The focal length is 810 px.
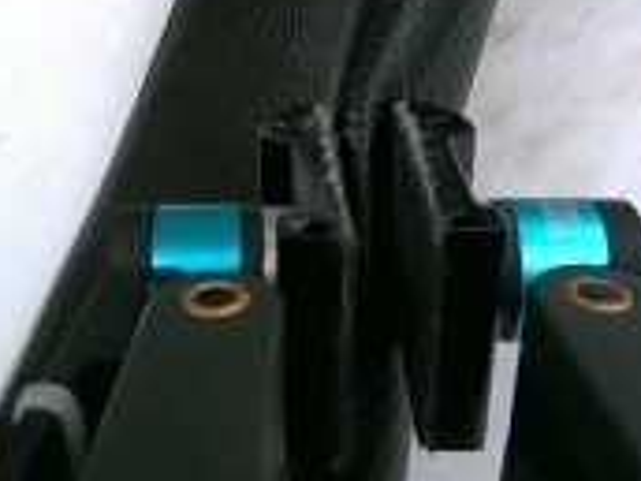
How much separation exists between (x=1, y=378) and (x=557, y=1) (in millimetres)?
154

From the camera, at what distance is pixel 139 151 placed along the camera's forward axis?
129 mm

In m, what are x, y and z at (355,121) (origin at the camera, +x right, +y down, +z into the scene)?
(0.005, -0.016, 0.111)

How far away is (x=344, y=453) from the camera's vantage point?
3.72 inches

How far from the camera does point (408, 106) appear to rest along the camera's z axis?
0.108 m

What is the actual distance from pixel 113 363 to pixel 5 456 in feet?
0.062

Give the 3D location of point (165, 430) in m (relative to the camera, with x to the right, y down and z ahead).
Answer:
(-0.012, 0.014, 0.061)

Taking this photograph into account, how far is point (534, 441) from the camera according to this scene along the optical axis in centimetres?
8.1

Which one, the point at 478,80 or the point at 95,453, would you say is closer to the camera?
the point at 95,453

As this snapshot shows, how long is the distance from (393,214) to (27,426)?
5.5 centimetres

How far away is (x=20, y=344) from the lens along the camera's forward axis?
171 millimetres

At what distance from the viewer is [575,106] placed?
0.179 meters

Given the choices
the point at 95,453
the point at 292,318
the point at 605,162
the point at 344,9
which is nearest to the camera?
the point at 95,453

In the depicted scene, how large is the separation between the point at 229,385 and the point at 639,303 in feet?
0.132

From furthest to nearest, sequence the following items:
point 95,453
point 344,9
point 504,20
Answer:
point 504,20, point 344,9, point 95,453

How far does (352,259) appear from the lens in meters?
0.090

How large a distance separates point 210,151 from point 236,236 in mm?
32

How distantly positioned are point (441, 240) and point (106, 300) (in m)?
0.036

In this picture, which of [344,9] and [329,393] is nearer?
[329,393]

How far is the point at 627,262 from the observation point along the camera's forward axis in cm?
8.9

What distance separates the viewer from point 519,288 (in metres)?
0.089

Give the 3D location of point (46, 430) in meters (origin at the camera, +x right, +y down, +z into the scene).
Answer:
(-0.022, 0.015, 0.065)

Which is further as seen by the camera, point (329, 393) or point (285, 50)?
point (285, 50)
